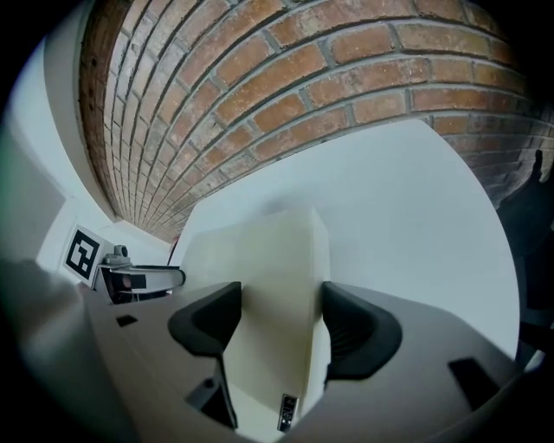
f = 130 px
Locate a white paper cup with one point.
No white paper cup visible

